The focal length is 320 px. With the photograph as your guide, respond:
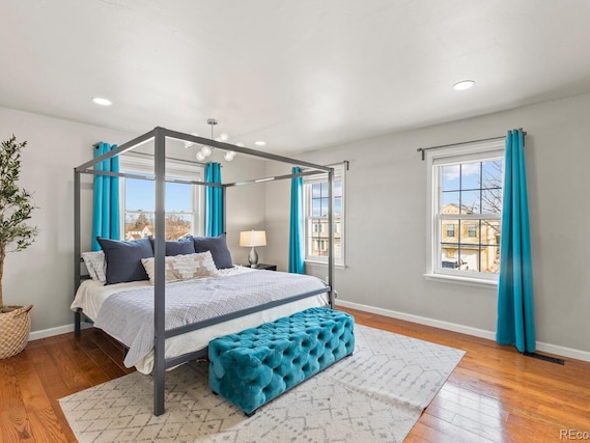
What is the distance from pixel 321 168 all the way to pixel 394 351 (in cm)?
193

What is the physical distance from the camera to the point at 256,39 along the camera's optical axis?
201cm

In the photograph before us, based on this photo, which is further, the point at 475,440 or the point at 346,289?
the point at 346,289

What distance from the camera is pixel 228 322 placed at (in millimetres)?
2435

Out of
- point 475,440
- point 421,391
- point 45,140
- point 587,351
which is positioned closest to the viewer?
point 475,440

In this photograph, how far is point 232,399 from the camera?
208cm

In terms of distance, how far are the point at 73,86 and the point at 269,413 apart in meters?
2.96

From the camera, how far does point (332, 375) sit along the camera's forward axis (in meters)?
2.58

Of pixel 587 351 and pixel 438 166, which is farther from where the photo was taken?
pixel 438 166

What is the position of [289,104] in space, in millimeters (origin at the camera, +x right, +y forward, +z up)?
(-49, 3107, 1143)

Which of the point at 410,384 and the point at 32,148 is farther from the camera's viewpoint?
the point at 32,148

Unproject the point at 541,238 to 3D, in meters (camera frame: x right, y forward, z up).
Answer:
(2.37, 3.06, -0.16)

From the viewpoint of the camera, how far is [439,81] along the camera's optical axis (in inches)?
102

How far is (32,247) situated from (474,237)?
479 cm

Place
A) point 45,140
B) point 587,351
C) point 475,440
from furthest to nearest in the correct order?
point 45,140 → point 587,351 → point 475,440

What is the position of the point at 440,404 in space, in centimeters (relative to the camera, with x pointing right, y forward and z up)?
(100, 220, -126)

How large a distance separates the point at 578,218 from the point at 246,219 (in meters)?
4.20

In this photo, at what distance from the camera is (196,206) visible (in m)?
4.70

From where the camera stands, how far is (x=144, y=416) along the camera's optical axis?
2.04 m

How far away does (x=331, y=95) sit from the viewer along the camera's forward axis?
2903mm

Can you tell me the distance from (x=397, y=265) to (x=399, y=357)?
55.2 inches

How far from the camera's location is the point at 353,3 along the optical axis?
1673 millimetres

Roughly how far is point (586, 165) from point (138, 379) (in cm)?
423
